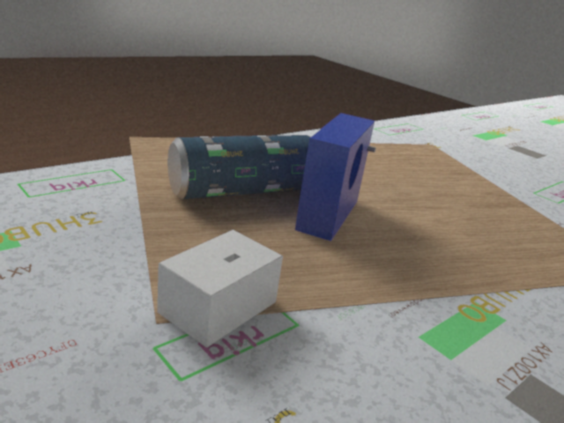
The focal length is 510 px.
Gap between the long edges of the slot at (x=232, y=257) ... 5mm
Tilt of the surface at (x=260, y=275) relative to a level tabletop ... 90°
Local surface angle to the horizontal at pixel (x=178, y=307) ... 90°
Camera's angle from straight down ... 64°
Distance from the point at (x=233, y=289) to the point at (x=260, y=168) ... 179mm
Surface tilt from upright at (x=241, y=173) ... 9°
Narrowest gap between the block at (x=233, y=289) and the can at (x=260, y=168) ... 99mm
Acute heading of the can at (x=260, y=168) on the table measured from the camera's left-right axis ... 26°
